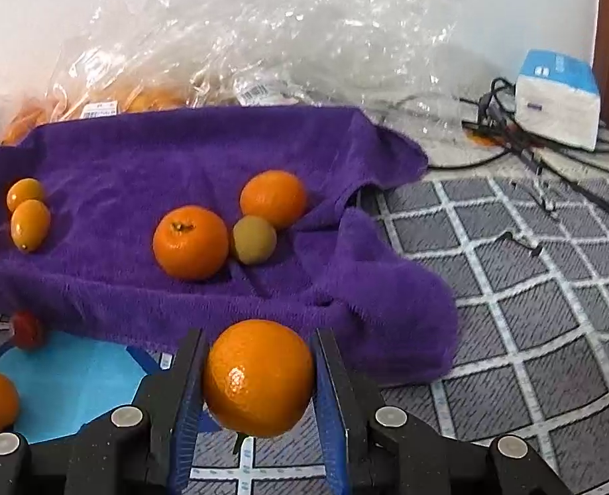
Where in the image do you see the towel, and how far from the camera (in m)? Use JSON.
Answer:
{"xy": [183, 155], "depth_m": 0.333}

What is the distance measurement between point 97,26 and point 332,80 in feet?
0.867

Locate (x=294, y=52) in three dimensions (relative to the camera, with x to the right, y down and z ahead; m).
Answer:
(-0.006, -0.191, 0.368)

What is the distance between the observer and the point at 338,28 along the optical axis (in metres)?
0.358

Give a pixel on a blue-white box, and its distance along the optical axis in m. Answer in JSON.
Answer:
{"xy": [558, 99], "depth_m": 0.312}

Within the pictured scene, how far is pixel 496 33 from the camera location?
41.8cm

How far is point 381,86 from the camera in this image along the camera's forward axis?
382 mm

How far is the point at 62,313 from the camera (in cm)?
19.2

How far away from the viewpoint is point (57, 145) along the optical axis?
0.349 meters

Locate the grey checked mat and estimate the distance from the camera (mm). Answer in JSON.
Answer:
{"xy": [515, 315], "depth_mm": 194}

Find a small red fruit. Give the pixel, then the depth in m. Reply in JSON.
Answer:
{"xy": [26, 329], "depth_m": 0.187}

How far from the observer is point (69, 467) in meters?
0.056

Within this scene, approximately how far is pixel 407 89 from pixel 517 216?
19.6 centimetres

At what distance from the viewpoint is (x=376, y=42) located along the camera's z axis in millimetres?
365

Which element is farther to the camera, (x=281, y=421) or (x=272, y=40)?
(x=272, y=40)

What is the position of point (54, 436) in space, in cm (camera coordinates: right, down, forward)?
(-11.8, 9.4, 15.6)

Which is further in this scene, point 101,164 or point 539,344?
point 101,164

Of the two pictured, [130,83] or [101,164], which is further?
[130,83]

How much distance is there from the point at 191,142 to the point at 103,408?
0.240 m

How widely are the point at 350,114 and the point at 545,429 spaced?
25.2cm

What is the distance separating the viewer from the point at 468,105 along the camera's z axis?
0.386 metres
